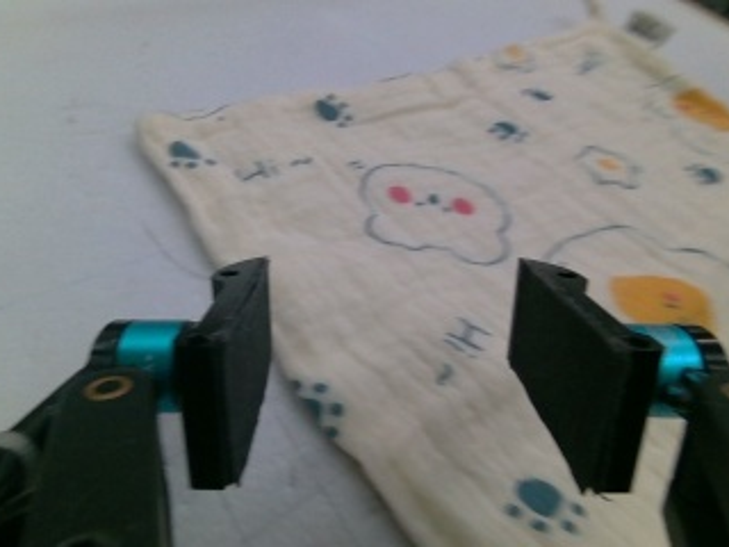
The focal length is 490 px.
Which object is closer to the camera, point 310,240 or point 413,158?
point 310,240

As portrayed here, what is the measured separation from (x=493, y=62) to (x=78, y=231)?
230 mm

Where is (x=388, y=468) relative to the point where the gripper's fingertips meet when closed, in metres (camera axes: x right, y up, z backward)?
(0.000, -0.040, -0.005)

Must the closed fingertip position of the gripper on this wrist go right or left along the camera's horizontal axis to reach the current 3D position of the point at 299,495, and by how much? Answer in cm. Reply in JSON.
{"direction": "left", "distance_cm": 2.0}

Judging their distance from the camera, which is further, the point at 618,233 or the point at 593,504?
the point at 618,233

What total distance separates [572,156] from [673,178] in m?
0.05

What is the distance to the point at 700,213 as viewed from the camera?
0.729ft

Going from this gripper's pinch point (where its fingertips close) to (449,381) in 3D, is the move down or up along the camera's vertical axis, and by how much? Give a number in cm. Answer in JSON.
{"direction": "down", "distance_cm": 2.3}

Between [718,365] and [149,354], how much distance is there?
0.09 meters

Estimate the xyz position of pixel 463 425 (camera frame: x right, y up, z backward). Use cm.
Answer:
(2.6, -3.9, -12.9)

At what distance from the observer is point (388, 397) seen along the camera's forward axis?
12.9cm

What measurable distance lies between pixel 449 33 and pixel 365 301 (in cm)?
21.0

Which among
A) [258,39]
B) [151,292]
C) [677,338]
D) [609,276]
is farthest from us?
[258,39]

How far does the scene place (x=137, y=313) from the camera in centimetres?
12.8

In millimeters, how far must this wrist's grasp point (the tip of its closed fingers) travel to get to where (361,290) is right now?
38

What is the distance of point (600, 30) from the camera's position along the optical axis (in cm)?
34.8

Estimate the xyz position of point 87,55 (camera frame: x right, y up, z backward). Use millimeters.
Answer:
(-114, 90, -196)

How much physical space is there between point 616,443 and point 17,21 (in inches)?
10.25

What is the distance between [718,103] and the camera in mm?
298

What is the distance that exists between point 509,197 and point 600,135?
3.43 inches

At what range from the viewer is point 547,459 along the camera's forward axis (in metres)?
0.13

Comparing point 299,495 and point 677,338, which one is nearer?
point 677,338

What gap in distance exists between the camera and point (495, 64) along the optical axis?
27.4 centimetres

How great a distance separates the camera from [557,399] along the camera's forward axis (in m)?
0.09

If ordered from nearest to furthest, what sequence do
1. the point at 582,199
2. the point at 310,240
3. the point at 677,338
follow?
the point at 677,338
the point at 310,240
the point at 582,199

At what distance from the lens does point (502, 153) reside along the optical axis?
0.710 feet

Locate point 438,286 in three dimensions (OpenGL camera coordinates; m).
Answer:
(0.023, -0.004, -0.158)
